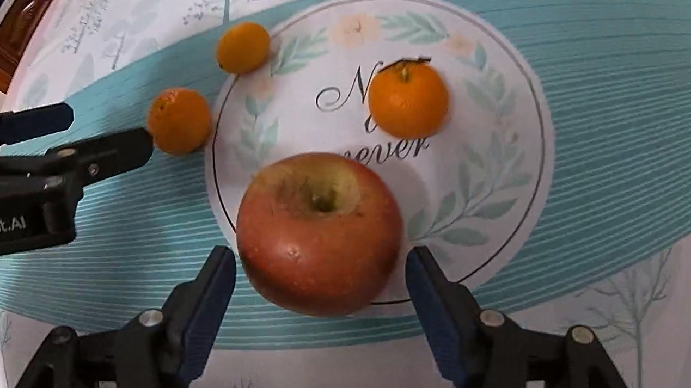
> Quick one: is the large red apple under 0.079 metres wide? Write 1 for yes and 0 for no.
1
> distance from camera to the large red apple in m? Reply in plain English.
0.106 metres or so.
